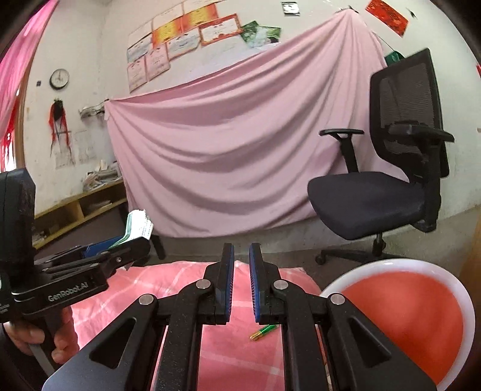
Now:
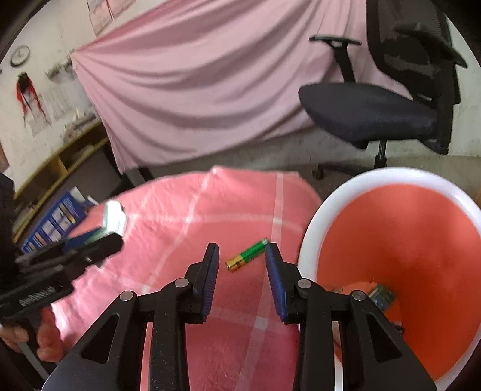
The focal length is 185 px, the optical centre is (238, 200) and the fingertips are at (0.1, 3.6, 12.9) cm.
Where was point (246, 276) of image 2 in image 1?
[263, 344]
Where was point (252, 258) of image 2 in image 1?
[268, 333]
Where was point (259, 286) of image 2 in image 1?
[273, 350]
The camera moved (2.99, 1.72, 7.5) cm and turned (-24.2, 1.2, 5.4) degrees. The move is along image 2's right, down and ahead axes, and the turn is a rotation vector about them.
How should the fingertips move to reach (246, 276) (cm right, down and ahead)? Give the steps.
Match in image 1: (263, 344)
Lens distortion: too large to triangulate
Depth by eye ~ 14.0 cm
Right of the camera ~ 0.6 cm
Down from the camera ~ 6.1 cm
From the fingertips = (right, down, depth) - fingertips = (0.6, 6.1, 14.0) - (0.1, 3.6, 12.9) = (0.5, 2.5, 1.1) cm
Would the fingertips close on that exact spot? no
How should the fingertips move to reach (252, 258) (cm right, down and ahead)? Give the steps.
Match in image 1: (268, 333)
Lens distortion: too large to triangulate
Depth by eye ~ 15.3 cm
Right of the camera ~ 1.2 cm
Down from the camera ~ 5.0 cm
From the fingertips = (right, down, depth) - fingertips = (1.2, 5.0, 15.3) - (0.1, 3.6, 12.9) = (1.1, 1.4, 2.4) cm
Would the fingertips close on that exact spot? no
